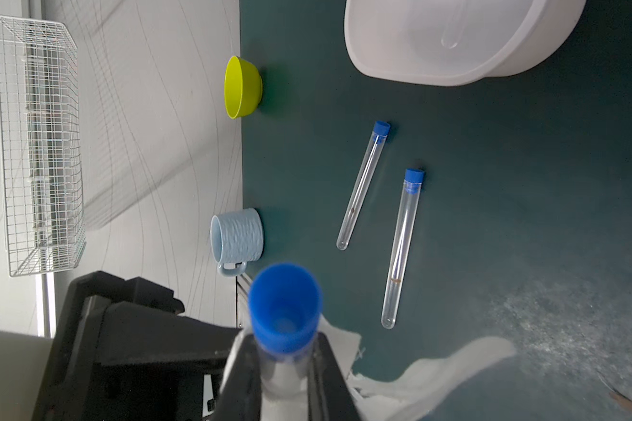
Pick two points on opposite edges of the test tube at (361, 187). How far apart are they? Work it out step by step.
Real size ≈ 16.1 cm
Edge pixels: (340, 249), (384, 121)
Apparent size = √((384 − 340)² + (249 − 121)²) = 135 px
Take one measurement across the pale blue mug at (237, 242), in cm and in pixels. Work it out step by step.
Real size ≈ 12.7 cm
Edge pixels: (232, 211), (243, 272)
Apparent size = √((243 − 232)² + (272 − 211)²) = 62 px
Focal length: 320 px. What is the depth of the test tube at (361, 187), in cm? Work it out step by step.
Distance = focal length × real size ÷ apparent size = 320 × 16.1 ÷ 135 = 38.2 cm
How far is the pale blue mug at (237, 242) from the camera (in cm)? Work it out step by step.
Distance = focal length × real size ÷ apparent size = 320 × 12.7 ÷ 62 = 65.5 cm
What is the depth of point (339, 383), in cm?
7.6
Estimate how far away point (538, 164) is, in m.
0.216
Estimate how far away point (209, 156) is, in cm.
74.3
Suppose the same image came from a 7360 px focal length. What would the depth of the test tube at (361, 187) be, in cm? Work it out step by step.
Distance = focal length × real size ÷ apparent size = 7360 × 16.1 ÷ 135 = 877.7 cm
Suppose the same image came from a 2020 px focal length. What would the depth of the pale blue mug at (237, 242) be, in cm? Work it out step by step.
Distance = focal length × real size ÷ apparent size = 2020 × 12.7 ÷ 62 = 413.8 cm
